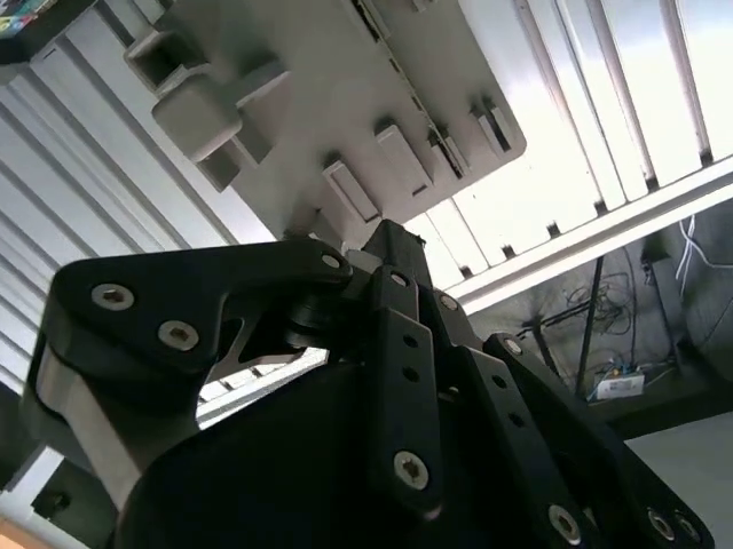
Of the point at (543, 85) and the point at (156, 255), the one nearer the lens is the point at (156, 255).
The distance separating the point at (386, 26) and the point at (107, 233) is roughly 11.3 in.
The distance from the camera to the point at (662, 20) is 11.6 in.
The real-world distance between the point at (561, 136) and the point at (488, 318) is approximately 45.0 in.
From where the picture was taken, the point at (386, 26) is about 11.1 in away.
